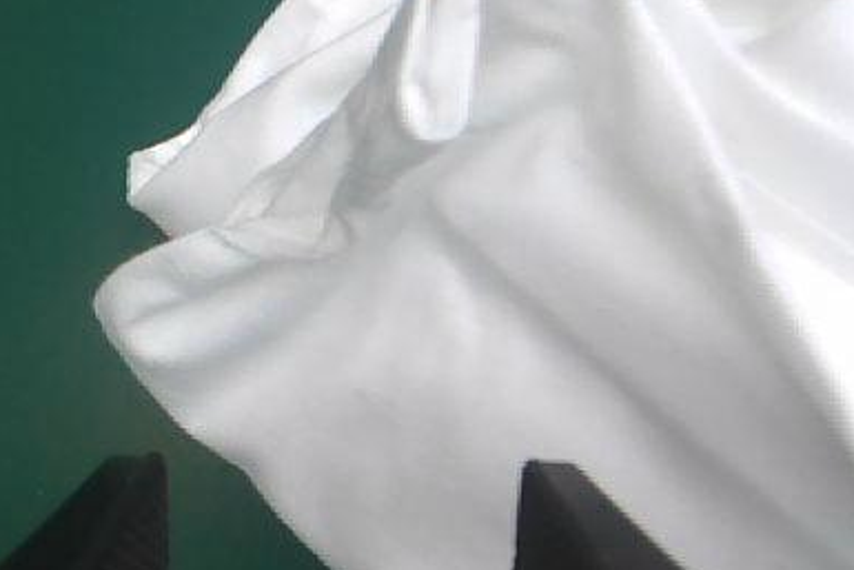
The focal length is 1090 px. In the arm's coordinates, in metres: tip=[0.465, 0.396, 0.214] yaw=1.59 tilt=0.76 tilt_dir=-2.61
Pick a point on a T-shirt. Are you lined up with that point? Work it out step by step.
T-shirt: pixel (595, 211)
Going straight down, the gripper lands at: (555, 552)
Gap right in the picture: about 0.012 m
Gap up in the picture: about 0.067 m
Picture right, in the arm's axes = (cos(yaw), sin(yaw)) = (cos(1.59), sin(1.59)) = (-0.019, 1.000)
Picture up, in the arm's axes = (-sin(yaw), cos(yaw)) = (-1.000, -0.019)
Move = gap right * picture right + gap up * picture up = 0.012 * (-0.019, 1.000) + 0.067 * (-1.000, -0.019) = (-0.067, 0.011) m
Target = tip + move = (0.465, 0.396) + (-0.067, 0.011) = (0.398, 0.407) m
Distance to move = sqrt((-0.067)^2 + 0.011^2) = 0.068 m
Lined up (within 0.02 m)? 0.068 >= 0.02, so no
